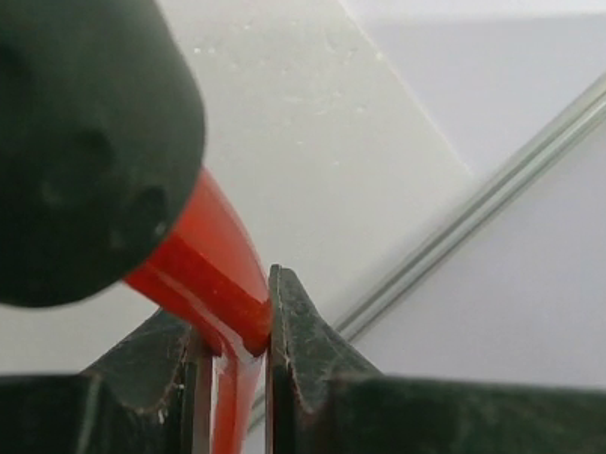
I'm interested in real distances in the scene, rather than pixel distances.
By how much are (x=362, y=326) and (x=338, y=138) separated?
0.305 m

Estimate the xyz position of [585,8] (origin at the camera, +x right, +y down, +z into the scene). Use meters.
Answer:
(0.320, -0.249, 0.698)

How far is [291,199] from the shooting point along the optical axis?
2.189 feet

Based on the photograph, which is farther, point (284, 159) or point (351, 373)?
point (284, 159)

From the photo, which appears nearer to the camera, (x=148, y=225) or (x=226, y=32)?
(x=148, y=225)

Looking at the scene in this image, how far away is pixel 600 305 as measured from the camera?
2.286ft

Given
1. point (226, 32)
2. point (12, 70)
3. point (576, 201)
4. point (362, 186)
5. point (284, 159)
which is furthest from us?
point (576, 201)

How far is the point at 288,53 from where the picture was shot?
0.556 meters

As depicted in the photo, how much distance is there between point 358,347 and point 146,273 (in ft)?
2.585

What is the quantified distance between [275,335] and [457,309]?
71.8 cm

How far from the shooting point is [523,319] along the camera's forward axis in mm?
735

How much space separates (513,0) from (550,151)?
22.0 centimetres

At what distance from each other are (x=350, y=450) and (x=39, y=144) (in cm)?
3.2

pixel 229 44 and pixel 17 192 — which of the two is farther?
pixel 229 44

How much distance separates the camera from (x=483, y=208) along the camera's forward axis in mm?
795

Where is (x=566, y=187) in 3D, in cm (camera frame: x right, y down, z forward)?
(32.8, -5.0, 77.5)

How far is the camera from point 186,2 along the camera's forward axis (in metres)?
0.482

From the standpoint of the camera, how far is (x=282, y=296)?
0.120 m

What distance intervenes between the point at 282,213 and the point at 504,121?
0.303m

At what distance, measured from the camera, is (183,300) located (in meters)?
0.084

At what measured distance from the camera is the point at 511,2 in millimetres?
642

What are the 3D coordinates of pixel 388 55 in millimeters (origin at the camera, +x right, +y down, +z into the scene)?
(86, -175, 610)

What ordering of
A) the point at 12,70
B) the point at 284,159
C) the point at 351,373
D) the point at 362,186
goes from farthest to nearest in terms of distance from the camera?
the point at 362,186
the point at 284,159
the point at 351,373
the point at 12,70
